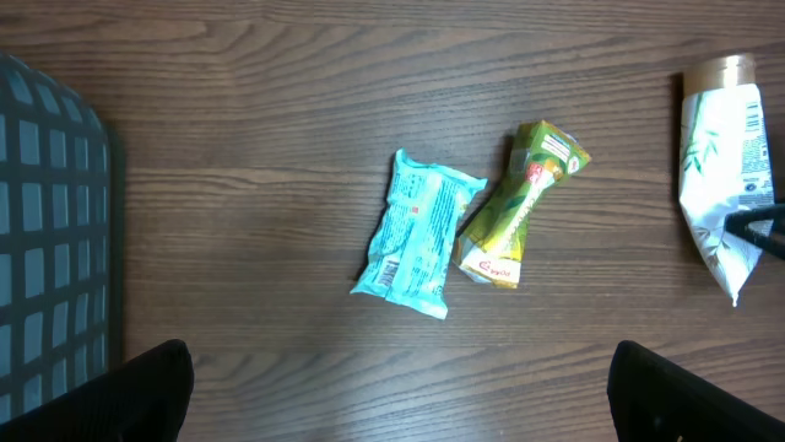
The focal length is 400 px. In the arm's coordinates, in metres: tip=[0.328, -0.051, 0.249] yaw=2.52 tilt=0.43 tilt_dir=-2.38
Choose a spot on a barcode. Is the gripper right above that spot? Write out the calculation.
Barcode: at (390, 265)
Going straight down, the gripper lands at: (367, 252)
Offset right in the picture: about 0.019 m
Offset up in the picture: about -0.010 m
Picture right, in the arm's axes = (cos(yaw), sin(yaw)) = (cos(2.52), sin(2.52)) = (-0.813, 0.582)
Picture up, in the arm's axes = (-sin(yaw), cos(yaw)) = (-0.582, -0.813)
Move = offset right * picture right + offset up * picture up = 0.019 * (-0.813, 0.582) + (-0.010) * (-0.582, -0.813) = (-0.010, 0.019) m
Goal = tip + move = (0.328, -0.051) + (-0.010, 0.019) = (0.318, -0.032) m
Length of the move = sqrt((-0.010)^2 + 0.019^2) = 0.021 m
Lined up (within 0.02 m)? 0.021 >= 0.02, so no
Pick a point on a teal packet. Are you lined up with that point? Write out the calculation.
Teal packet: at (432, 192)
Going straight down, the gripper lands at: (367, 252)
Offset right in the picture: about 0.052 m
Offset up in the picture: about 0.051 m
Picture right, in the arm's axes = (cos(yaw), sin(yaw)) = (cos(2.52), sin(2.52)) = (-0.813, 0.582)
Picture up, in the arm's axes = (-sin(yaw), cos(yaw)) = (-0.582, -0.813)
Move = offset right * picture right + offset up * picture up = 0.052 * (-0.813, 0.582) + 0.051 * (-0.582, -0.813) = (-0.072, -0.011) m
Goal = tip + move = (0.328, -0.051) + (-0.072, -0.011) = (0.256, -0.062) m
Length of the move = sqrt((-0.072)^2 + (-0.011)^2) = 0.073 m
Lined up (within 0.02 m)? 0.073 >= 0.02, so no
